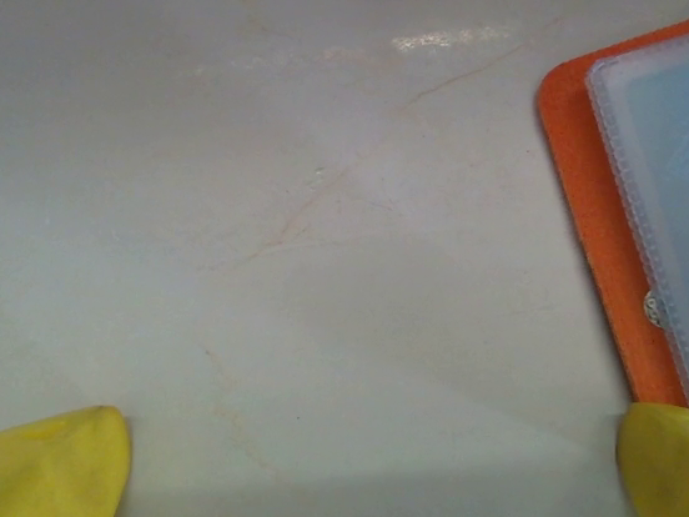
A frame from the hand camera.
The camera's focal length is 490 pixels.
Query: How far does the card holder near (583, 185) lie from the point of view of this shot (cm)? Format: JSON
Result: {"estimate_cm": 9.5}
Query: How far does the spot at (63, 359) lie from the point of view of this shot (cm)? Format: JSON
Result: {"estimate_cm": 9.9}
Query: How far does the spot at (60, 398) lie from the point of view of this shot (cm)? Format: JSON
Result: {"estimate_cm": 9.8}
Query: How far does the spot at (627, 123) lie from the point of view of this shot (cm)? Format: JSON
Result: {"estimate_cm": 9.5}
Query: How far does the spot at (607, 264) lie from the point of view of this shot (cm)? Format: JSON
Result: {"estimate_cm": 9.4}
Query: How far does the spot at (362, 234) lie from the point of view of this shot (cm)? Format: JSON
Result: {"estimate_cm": 9.7}
